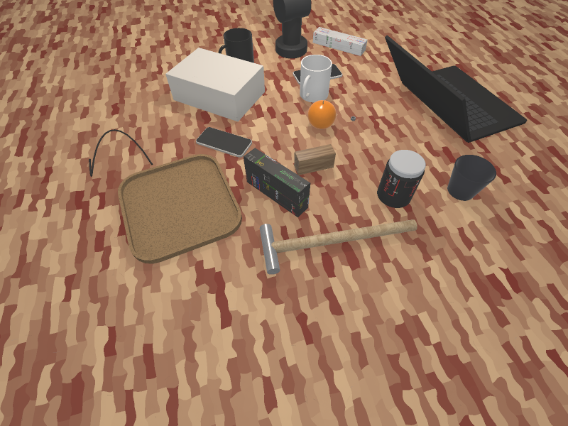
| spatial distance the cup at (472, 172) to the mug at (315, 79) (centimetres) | 49.2 |
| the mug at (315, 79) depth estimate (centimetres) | 96.8 |
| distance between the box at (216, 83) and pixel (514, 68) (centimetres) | 100.5 |
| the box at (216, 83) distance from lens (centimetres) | 93.9 |
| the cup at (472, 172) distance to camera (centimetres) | 80.8 |
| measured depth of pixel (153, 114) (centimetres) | 100.0 |
